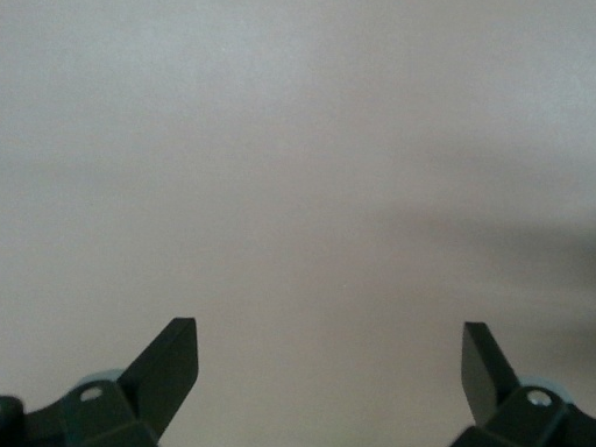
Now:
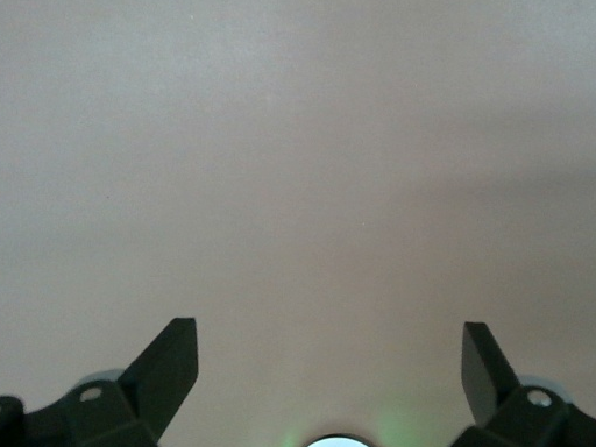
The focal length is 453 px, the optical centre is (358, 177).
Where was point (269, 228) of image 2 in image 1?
[251, 272]
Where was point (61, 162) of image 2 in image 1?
[53, 160]
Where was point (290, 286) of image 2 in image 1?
[258, 334]
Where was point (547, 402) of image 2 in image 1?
on the gripper
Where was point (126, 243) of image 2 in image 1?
[100, 256]
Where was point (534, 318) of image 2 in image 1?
hidden
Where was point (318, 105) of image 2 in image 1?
[329, 164]
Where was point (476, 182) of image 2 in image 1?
[464, 270]
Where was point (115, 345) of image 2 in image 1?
[62, 356]
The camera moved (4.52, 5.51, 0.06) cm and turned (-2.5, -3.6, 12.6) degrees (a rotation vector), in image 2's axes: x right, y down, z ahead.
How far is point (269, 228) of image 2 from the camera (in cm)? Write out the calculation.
In image 1: (251, 272)
Lens distortion: small
Corrected for the turn = (251, 272) rotated by (2.5, 3.6, -12.6) degrees = (302, 268)
Disparity in y = 268 − 228 = 40 px
Pixels from centre = 268 − 177 = 91 px
Depth = (focal length × move down − pixels from centre × move ahead) ÷ disparity = (453 × 5.51 − 91 × 0.06) ÷ 40 = (2496.03 − 5.46) ÷ 40 = 2490.57 ÷ 40 = 62.3 cm
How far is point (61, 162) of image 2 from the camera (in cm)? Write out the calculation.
In image 1: (53, 160)
Lens distortion: small
Corrected for the turn = (53, 160) rotated by (2.5, 3.6, -12.6) degrees = (94, 203)
Disparity in y = 203 − 162 = 41 px
Pixels from centre = 203 − 177 = 26 px
Depth = (focal length × move down − pixels from centre × move ahead) ÷ disparity = (453 × 5.51 − 26 × 0.06) ÷ 41 = (2496.03 − 1.56) ÷ 41 = 2494.47 ÷ 41 = 60.8 cm
